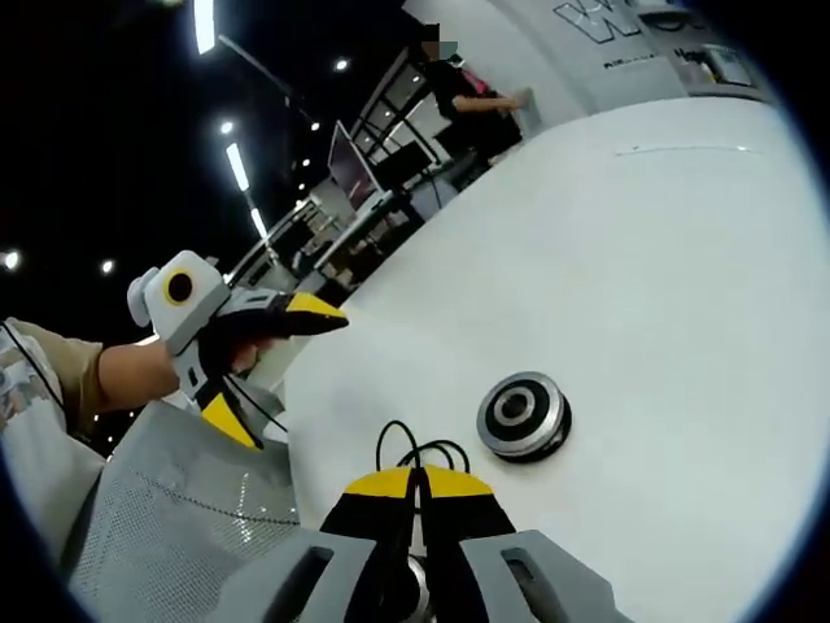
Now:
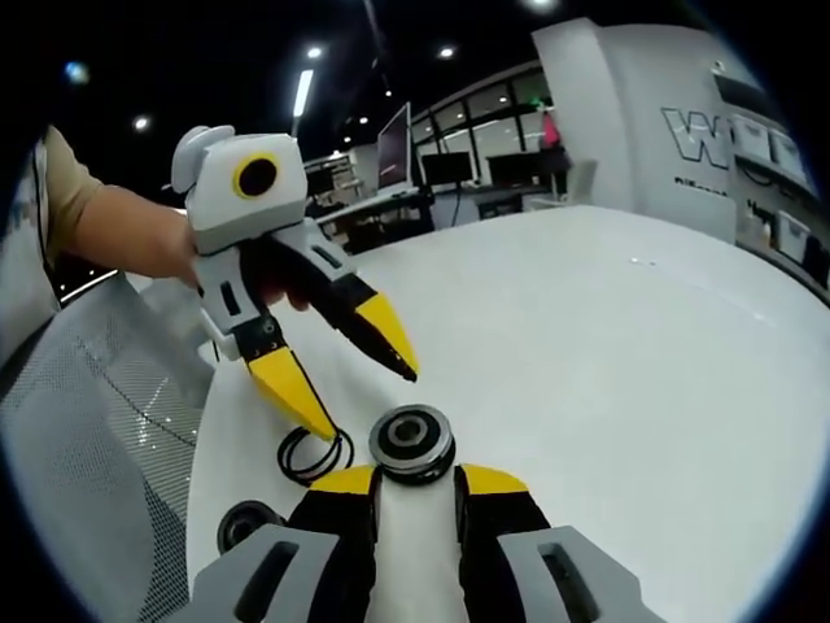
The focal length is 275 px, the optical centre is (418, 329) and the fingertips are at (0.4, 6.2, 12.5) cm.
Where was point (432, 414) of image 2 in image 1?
[534, 379]
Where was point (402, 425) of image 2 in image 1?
[507, 402]
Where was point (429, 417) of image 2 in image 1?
[533, 383]
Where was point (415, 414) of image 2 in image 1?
[516, 386]
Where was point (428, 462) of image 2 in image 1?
[544, 428]
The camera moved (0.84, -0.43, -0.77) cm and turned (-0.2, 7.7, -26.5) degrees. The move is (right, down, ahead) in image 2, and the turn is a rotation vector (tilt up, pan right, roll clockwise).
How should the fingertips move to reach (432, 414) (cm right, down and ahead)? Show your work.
Same point in image 1: (534, 379)
Lens distortion: too large to triangulate
Depth: about 13.4 cm
Right of the camera: about 0.7 cm
Down from the camera: about 4.3 cm
From the fingertips = (right, down, depth) - fingertips = (0.7, 4.3, 13.4) - (0.4, 6.2, 12.5) = (0.3, -1.9, 0.9) cm
Would closing now pinch that exact spot? no
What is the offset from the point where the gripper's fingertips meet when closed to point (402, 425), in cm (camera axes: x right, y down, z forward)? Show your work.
Same point in image 1: (507, 402)
Lens distortion: too large to triangulate
Depth: about 13.3 cm
Right of the camera: about -0.8 cm
Down from the camera: about 4.8 cm
From the fingertips = (right, down, depth) - fingertips = (-0.8, 4.8, 13.3) - (0.4, 6.2, 12.5) = (-1.2, -1.4, 0.8) cm
Would closing now pinch that exact spot? maybe
